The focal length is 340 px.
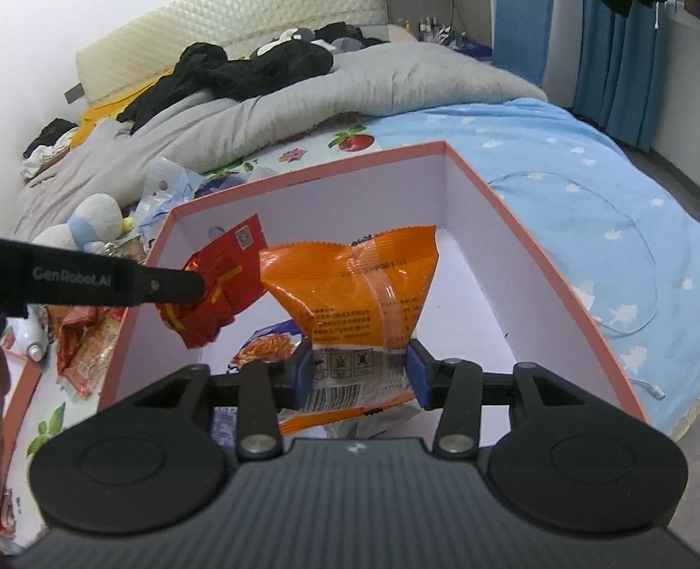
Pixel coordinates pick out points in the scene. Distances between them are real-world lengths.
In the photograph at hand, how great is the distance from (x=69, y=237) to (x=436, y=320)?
0.585m

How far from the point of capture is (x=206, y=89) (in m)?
0.734

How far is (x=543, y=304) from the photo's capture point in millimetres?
203

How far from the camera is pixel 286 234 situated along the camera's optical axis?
14.87 inches

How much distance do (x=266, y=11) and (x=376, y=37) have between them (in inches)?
26.37

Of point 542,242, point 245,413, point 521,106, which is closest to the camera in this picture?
point 245,413

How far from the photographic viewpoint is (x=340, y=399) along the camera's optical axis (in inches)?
5.50

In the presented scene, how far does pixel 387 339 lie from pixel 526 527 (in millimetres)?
105

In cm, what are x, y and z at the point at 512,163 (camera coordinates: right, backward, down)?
(26.4, -47.7, -19.4)

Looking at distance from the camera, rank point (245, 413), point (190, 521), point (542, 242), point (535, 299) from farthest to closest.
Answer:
point (542, 242) > point (535, 299) > point (245, 413) > point (190, 521)

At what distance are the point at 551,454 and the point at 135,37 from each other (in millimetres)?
2150

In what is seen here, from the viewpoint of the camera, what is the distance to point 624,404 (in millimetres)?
121

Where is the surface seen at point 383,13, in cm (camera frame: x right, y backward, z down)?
(17.8, -142.9, -150.2)

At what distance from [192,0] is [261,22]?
0.434 metres

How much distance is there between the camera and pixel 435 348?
29.9 cm

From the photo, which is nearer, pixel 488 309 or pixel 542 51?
pixel 488 309

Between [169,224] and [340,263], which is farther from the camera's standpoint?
[169,224]

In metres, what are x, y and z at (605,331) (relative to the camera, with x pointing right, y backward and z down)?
(0.250, -0.259, 0.050)

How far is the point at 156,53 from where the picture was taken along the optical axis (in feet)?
4.226

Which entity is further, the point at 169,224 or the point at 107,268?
the point at 169,224

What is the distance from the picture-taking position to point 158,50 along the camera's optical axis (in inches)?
50.37

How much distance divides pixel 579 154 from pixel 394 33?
1199mm

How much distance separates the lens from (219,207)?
0.341 m
